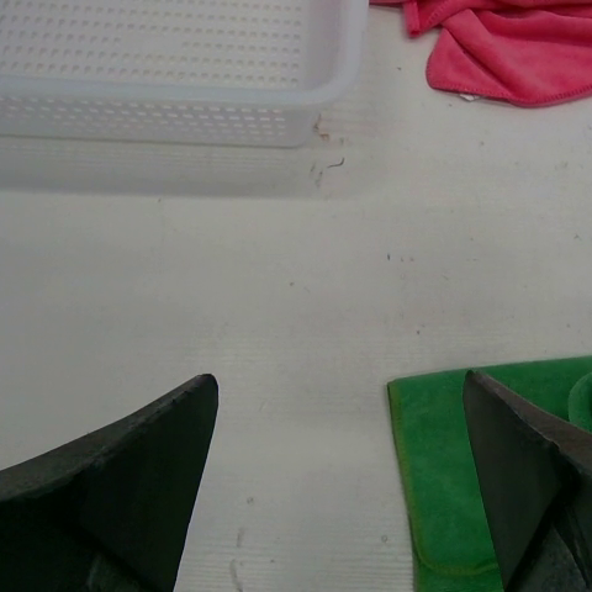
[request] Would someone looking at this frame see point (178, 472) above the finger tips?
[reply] No.
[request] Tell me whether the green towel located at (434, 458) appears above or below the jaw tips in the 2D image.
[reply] Below.
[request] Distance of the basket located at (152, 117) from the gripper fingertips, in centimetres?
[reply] Roughly 27.8 centimetres.
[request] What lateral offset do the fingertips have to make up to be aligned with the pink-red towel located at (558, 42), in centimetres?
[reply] 18.8 centimetres right.
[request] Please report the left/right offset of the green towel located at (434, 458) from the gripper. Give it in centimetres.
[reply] 5.5 centimetres right.
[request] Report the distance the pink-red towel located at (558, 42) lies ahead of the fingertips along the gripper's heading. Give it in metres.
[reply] Roughly 0.392 metres.
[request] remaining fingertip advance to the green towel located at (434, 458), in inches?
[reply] Roughly 2.3 inches.
